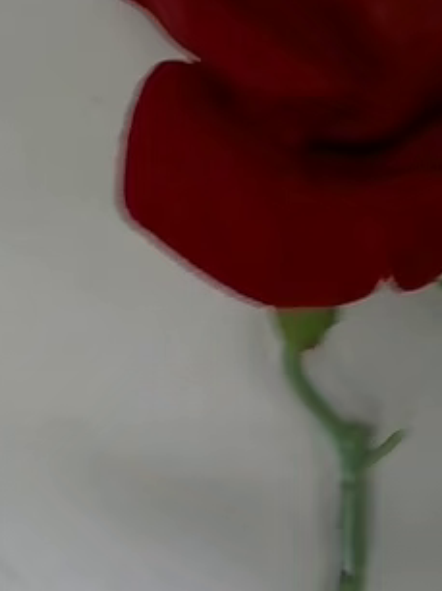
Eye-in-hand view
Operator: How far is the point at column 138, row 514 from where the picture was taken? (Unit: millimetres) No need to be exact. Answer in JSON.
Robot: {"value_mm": 193}
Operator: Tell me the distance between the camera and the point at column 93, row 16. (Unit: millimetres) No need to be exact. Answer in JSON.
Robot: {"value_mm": 137}
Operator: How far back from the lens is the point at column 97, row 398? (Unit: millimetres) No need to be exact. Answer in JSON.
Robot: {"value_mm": 178}
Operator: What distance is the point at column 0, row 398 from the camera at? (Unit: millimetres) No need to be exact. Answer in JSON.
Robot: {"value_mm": 184}
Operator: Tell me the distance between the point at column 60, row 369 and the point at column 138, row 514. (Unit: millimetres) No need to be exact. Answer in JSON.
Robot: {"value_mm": 44}
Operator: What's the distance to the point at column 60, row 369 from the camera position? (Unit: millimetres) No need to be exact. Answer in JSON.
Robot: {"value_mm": 176}
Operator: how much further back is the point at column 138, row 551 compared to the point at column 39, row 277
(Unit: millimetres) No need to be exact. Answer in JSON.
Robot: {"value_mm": 32}
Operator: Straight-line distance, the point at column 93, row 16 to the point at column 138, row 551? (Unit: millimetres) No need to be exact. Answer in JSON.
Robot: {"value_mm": 131}
